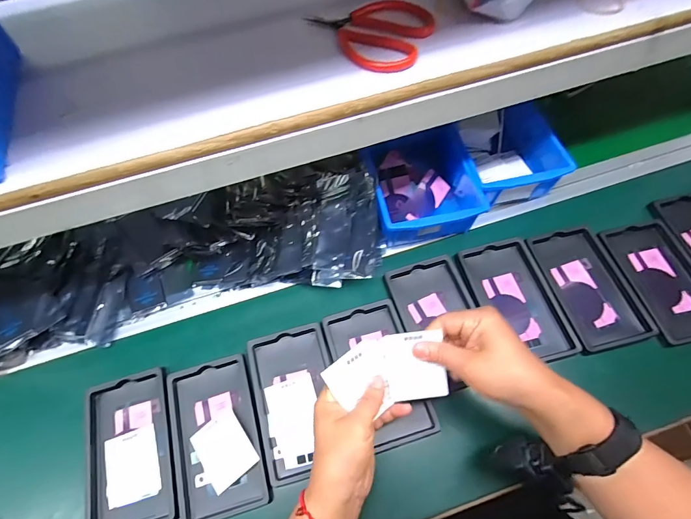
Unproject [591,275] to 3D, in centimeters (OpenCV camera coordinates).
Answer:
(32.1, 2.1, 48.7)

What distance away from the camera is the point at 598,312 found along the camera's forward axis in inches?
18.37

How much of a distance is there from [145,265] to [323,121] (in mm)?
317

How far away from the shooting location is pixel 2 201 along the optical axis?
27.7 centimetres

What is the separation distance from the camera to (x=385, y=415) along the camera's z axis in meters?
0.362

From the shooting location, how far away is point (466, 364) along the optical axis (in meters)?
0.320

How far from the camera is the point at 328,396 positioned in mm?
343

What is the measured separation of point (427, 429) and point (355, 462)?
0.127 metres

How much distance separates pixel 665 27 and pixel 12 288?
779mm

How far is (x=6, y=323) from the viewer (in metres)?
0.429

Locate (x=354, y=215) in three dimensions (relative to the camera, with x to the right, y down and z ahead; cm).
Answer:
(1.1, -5.6, 47.1)

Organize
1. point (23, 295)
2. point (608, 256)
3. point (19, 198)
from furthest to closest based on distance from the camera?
point (608, 256)
point (23, 295)
point (19, 198)

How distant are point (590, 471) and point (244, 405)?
335 mm

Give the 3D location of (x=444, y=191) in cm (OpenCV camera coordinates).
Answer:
(14.1, -9.7, 52.9)

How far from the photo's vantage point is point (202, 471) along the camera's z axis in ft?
1.258

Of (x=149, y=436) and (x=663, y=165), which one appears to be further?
(x=663, y=165)

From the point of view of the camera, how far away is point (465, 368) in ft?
1.053

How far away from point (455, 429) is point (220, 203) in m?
0.404

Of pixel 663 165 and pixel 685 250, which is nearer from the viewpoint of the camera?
pixel 685 250

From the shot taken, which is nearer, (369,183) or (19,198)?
(19,198)

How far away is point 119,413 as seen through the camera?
0.407m

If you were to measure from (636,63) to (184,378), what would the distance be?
0.601 meters

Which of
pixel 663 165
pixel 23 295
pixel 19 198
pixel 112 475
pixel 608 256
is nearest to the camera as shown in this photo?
pixel 19 198
